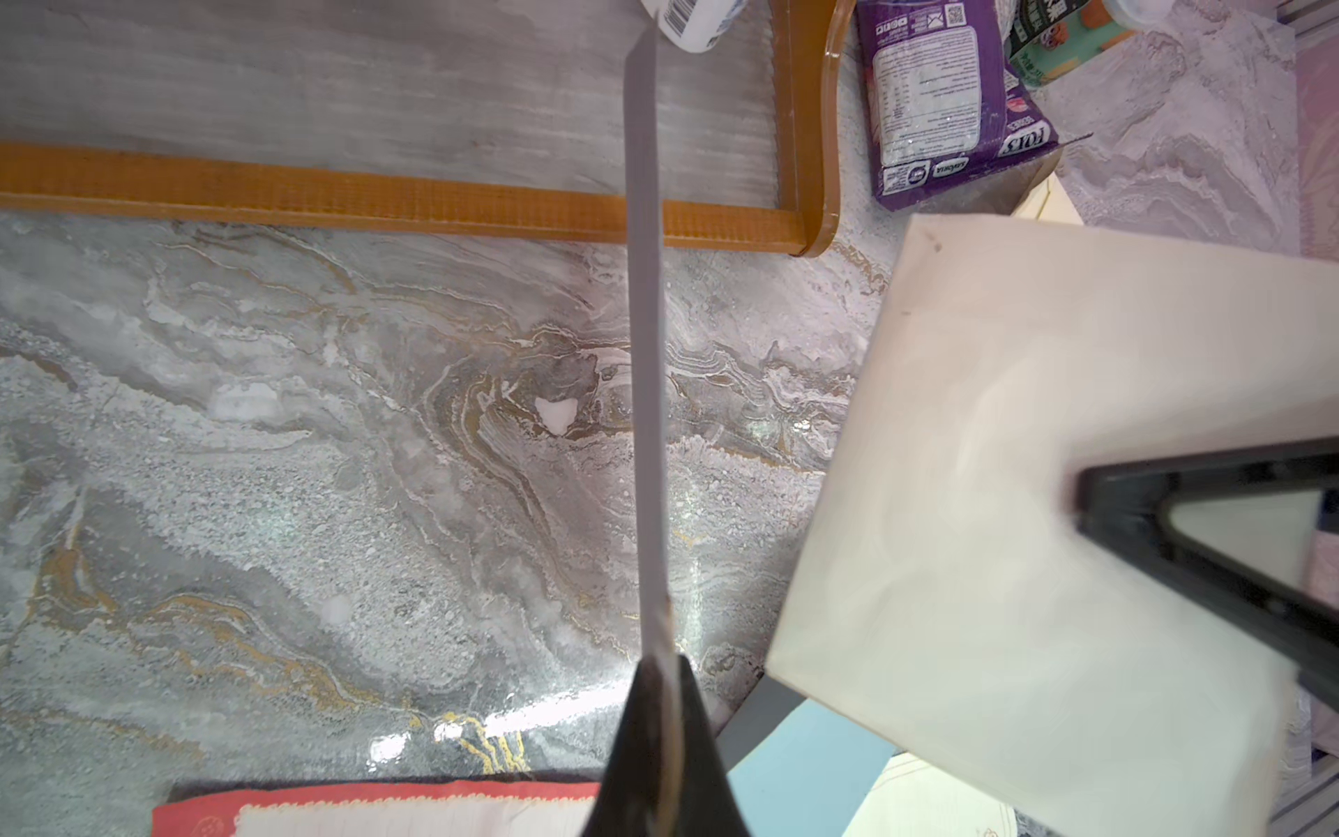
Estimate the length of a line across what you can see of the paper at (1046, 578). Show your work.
Real size ≈ 12.9 cm
Opposite edges: (1009, 802), (1105, 231)
Size in the image = √((1105 − 1009)² + (802 − 231)²) = 579 px
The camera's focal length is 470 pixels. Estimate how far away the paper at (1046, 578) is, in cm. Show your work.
Depth = focal length × real size ÷ size in the image = 470 × 12.9 ÷ 579 = 10.5 cm
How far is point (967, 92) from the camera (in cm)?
27.7
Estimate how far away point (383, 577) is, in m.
0.214
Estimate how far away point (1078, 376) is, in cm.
11.3
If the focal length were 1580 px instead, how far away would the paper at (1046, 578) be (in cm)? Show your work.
Depth = focal length × real size ÷ size in the image = 1580 × 12.9 ÷ 579 = 35.2 cm
